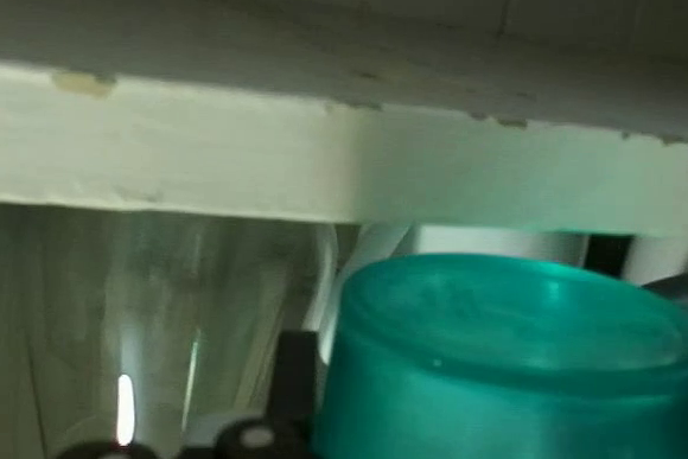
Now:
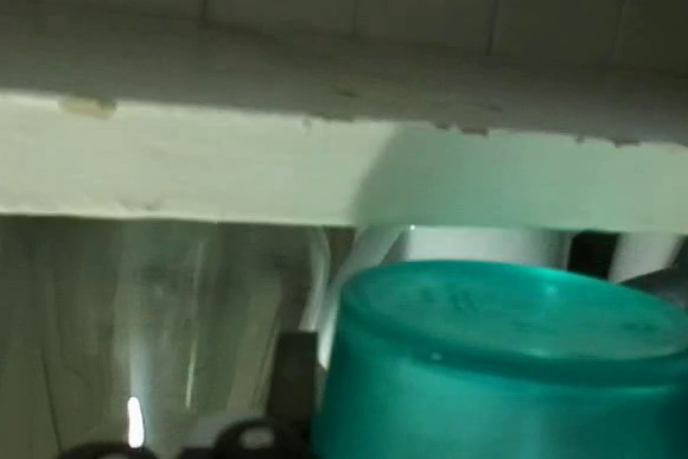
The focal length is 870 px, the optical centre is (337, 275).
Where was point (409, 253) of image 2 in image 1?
[420, 246]
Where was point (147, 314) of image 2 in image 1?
[141, 304]
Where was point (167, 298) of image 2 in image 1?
[163, 287]
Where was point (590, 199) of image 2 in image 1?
[630, 202]
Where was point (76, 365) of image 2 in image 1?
[63, 354]
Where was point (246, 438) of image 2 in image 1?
on the gripper
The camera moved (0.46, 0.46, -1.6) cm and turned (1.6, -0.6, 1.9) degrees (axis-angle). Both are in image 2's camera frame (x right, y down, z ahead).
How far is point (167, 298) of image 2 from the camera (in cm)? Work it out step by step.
Match in image 1: (163, 287)
Lens distortion: small
Without the rotation = (163, 287) rotated by (-1.6, 0.6, -1.9) degrees = (173, 317)
Disparity in y = 317 - 298 = 19 px
Pixels from centre = 317 - 275 = 42 px
Depth = (focal length * move down - pixels from centre * move ahead) / disparity = (870 * 0.46 - 42 * (-1.6)) / 19 = (400.2 - (-67.2)) / 19 = 467.4 / 19 = 24.6 cm
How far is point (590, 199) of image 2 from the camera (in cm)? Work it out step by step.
Match in image 1: (630, 202)
Lens distortion: small
Without the rotation = (630, 202) rotated by (-1.6, 0.6, -1.9) degrees = (637, 216)
Disparity in x = 637 - 590 = 47 px
Pixels from centre = 637 - 337 = 300 px
Depth = (focal length * move right - pixels from centre * move ahead) / disparity = (870 * 0.46 - 300 * (-1.6)) / 47 = (400.2 - (-480)) / 47 = 880.2 / 47 = 18.7 cm
